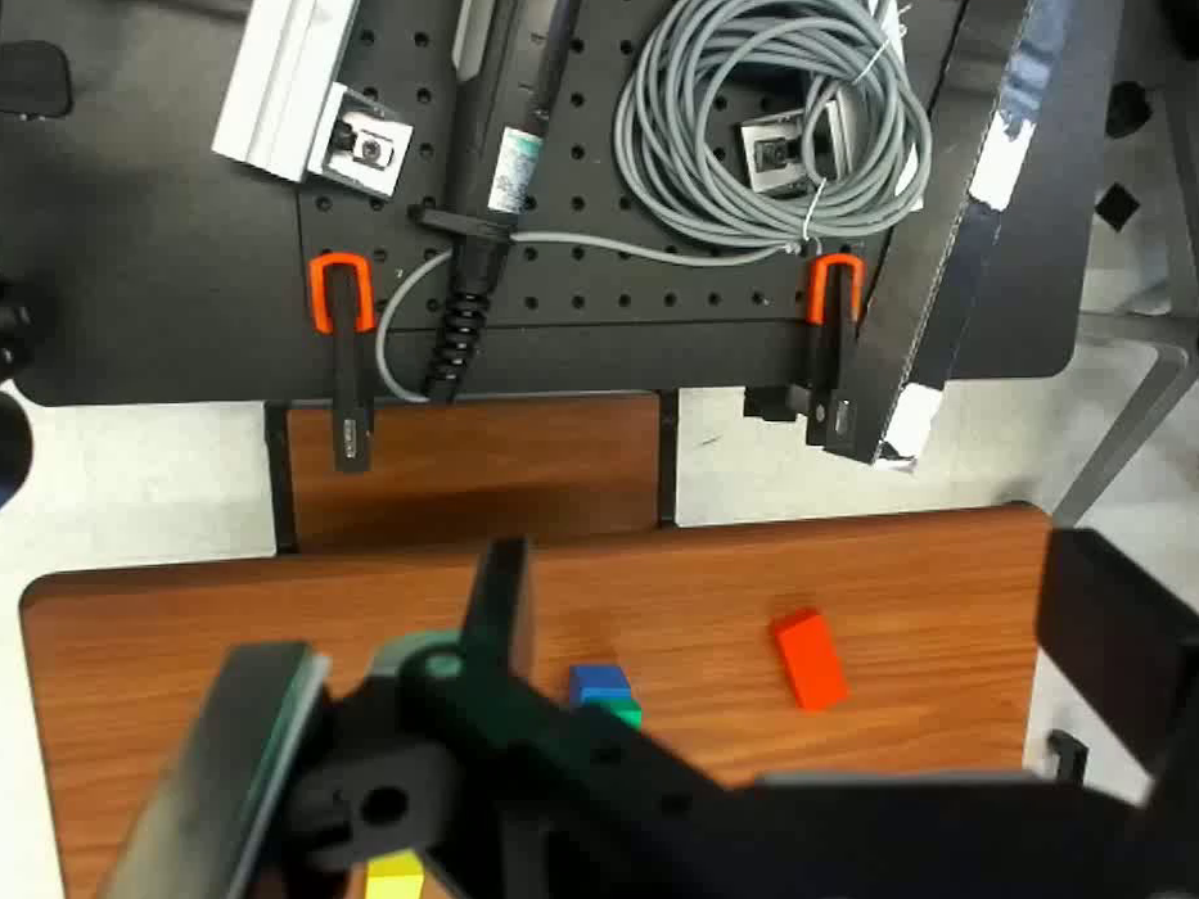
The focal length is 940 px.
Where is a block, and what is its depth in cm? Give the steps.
Position in the image: (799, 632)
Opposite edges: (794, 613), (827, 707)
Size in pixels = √((827 − 794)² + (707 − 613)²) = 100 px
Real size ≈ 6.5 cm
Depth = focal length × real size / size in pixels = 940 × 6.5 / 100 = 61.1 cm
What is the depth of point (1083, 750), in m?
1.65
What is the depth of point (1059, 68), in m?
0.55
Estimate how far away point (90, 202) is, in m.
0.45
